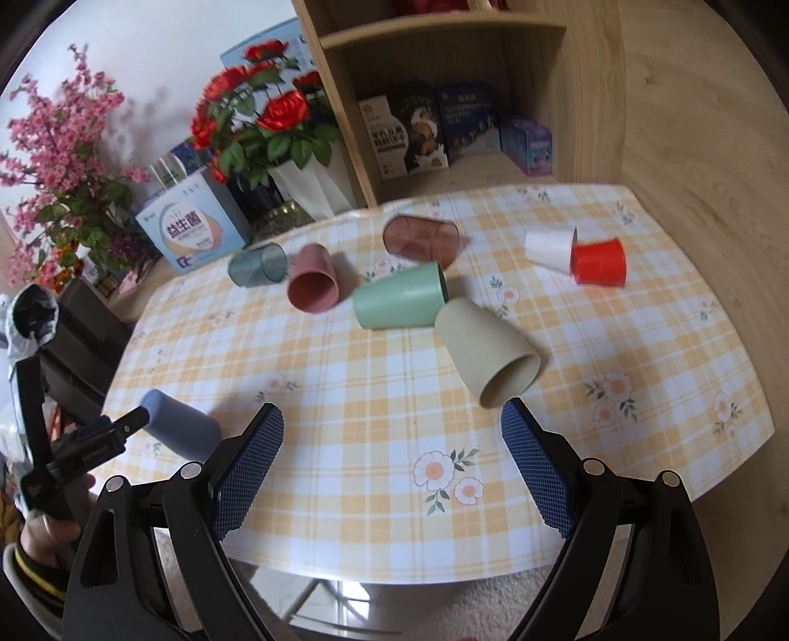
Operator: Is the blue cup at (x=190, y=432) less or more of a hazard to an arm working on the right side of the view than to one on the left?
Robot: less
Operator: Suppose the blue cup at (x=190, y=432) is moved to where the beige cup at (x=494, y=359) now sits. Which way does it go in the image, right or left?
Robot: right
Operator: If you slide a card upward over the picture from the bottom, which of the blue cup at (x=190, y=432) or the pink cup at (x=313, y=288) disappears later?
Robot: the pink cup
